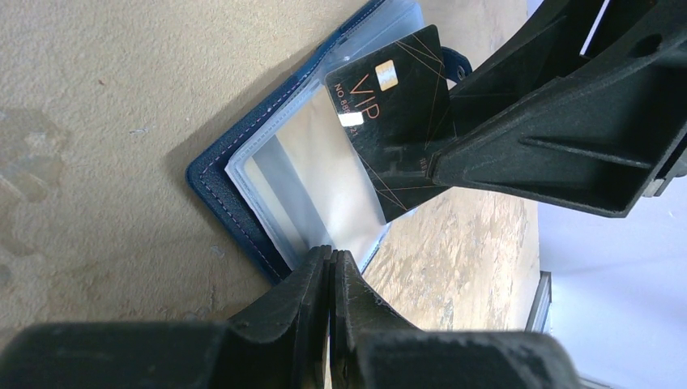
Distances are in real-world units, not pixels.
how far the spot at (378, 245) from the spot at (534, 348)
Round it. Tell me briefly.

Close to 17 cm.

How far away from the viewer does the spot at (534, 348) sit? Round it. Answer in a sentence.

That's 3 cm.

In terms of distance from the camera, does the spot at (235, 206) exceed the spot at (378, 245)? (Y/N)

N

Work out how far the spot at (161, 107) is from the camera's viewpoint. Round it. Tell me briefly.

Approximately 10 cm.

